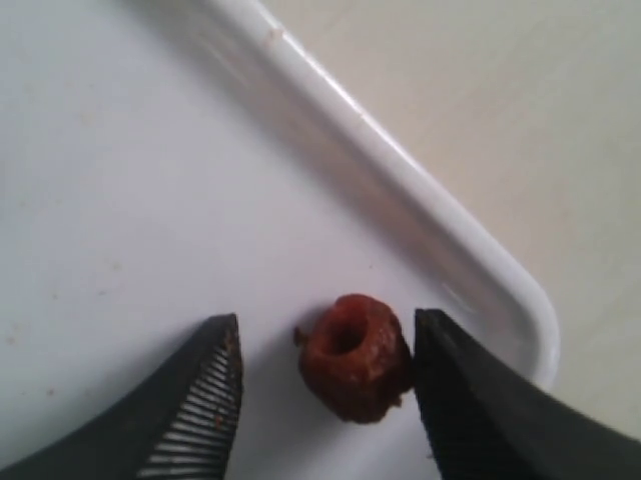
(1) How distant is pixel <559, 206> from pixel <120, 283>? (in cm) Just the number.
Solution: 10.8
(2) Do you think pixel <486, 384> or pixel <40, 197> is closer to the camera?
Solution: pixel <486, 384>
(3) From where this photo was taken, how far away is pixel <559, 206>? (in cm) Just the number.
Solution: 12.5
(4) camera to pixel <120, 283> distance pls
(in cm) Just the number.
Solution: 11.4
